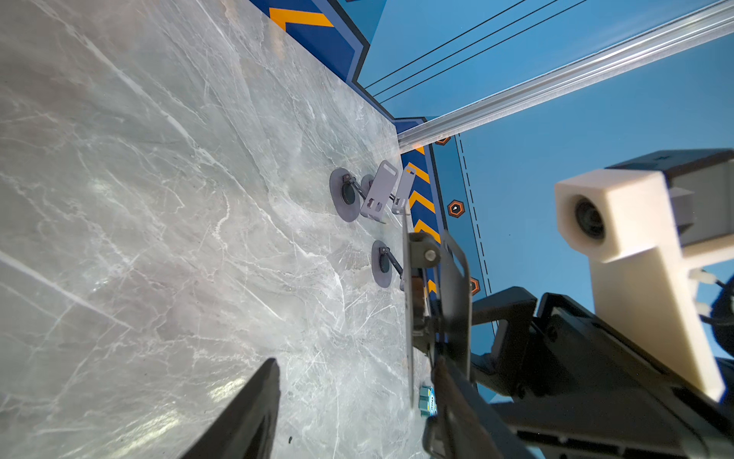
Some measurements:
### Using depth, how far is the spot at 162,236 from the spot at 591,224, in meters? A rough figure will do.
0.26 m.

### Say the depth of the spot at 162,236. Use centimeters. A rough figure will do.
19 cm.

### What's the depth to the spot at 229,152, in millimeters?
247 mm.

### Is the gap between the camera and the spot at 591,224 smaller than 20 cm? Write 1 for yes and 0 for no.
1

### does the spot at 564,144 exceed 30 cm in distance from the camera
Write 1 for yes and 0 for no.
1

